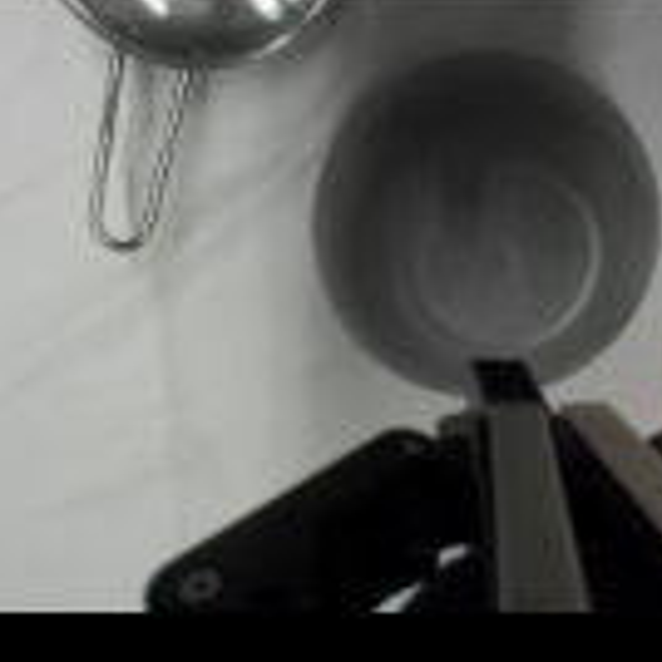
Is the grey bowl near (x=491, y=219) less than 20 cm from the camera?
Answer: No
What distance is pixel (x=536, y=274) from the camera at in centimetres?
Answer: Roughly 25.7 cm
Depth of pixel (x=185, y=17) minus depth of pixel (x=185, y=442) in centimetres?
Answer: Roughly -8.6 cm
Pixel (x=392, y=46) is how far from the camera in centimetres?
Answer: Roughly 28.6 cm
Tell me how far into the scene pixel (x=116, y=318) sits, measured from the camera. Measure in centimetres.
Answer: Roughly 34.3 cm
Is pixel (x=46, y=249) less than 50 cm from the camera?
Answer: Yes
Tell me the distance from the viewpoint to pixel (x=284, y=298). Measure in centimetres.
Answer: Roughly 33.2 cm
